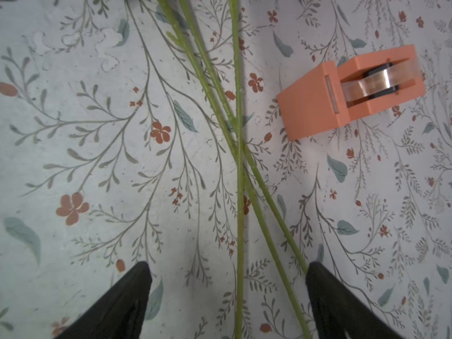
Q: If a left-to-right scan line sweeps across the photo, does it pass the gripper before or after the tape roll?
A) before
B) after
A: A
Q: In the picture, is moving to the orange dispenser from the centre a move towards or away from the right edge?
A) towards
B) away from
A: A
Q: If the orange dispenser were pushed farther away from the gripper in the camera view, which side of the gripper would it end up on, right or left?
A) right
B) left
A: A
